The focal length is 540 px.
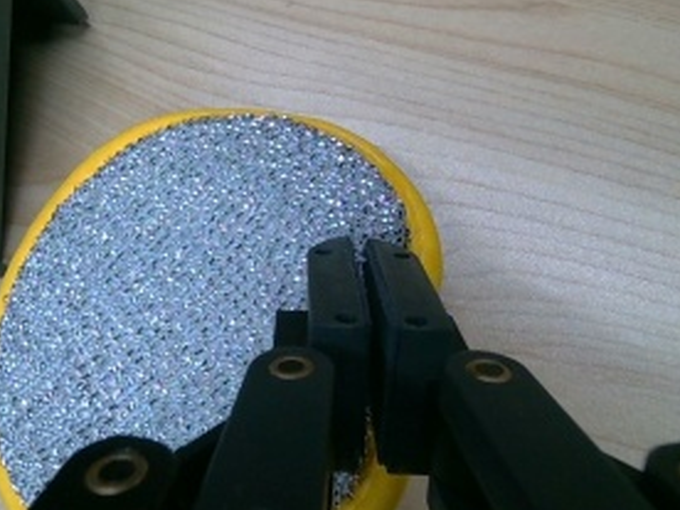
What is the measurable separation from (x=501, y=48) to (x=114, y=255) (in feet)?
0.40

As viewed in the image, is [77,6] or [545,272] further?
[77,6]

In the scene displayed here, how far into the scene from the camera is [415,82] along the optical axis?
0.516 feet

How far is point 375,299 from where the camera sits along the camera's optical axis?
8.9cm

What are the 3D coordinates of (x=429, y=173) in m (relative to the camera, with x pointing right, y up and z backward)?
(0.024, 0.022, -0.148)

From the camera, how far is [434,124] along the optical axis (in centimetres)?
15.2

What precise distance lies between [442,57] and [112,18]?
11.4cm

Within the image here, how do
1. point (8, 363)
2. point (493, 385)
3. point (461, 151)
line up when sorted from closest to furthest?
1. point (493, 385)
2. point (8, 363)
3. point (461, 151)

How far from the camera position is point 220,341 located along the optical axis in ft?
0.37

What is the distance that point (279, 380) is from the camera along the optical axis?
69 millimetres

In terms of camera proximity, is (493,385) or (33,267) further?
(33,267)

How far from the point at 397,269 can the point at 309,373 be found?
3.0cm

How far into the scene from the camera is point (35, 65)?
18.1 centimetres

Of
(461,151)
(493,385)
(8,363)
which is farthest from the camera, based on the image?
(461,151)

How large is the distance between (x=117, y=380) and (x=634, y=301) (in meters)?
0.12

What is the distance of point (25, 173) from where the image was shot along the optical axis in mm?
169

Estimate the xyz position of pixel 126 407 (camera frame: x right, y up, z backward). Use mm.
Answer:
(-44, -31, -107)

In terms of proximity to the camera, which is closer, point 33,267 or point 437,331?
point 437,331

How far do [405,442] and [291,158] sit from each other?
0.07m

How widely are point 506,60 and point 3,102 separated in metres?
0.15

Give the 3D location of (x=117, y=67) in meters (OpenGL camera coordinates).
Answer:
(-0.075, 0.063, -0.176)

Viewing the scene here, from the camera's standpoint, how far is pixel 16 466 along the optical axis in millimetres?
106

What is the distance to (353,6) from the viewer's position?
0.559ft
